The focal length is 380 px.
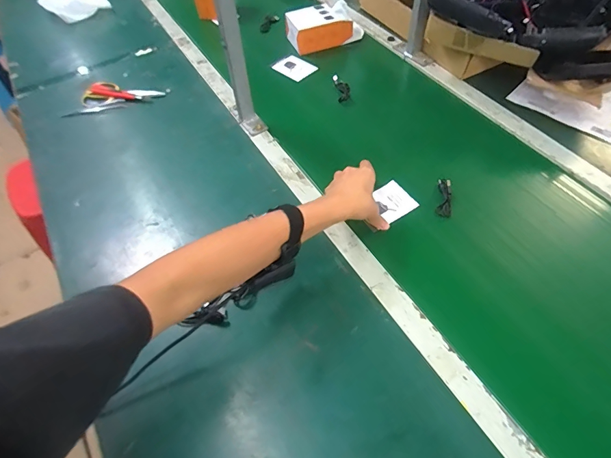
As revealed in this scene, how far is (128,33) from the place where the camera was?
1014mm

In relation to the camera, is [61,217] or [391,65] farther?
[391,65]

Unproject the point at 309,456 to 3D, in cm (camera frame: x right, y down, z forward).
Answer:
(0.5, 25.8, 43.4)

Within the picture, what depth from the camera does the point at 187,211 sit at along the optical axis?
645 millimetres

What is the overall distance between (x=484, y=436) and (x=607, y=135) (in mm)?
615

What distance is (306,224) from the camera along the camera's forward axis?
0.479 meters

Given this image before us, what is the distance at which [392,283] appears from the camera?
0.560 meters

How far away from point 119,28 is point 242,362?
0.991 meters

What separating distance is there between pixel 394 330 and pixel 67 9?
3.828ft

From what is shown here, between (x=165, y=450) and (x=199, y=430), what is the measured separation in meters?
0.041

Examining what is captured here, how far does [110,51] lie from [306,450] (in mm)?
1006

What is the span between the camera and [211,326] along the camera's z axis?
20.45 inches

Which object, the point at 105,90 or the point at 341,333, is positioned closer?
the point at 341,333

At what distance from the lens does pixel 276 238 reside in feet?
1.482

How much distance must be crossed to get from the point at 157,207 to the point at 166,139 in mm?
180

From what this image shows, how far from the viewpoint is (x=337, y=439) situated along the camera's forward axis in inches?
17.42

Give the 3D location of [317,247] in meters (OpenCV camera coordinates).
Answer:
(0.019, 0.029, 0.598)

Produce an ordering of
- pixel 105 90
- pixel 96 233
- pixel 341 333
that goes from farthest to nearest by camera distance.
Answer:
pixel 105 90 > pixel 96 233 > pixel 341 333

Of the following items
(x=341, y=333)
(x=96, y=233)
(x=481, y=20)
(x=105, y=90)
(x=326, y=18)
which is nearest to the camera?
(x=341, y=333)

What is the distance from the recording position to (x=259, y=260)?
0.444 meters

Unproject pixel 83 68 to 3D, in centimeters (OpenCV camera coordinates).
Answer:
(-52.3, -37.9, 90.3)

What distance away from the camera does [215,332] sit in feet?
1.698

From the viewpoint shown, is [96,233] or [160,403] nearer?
[160,403]
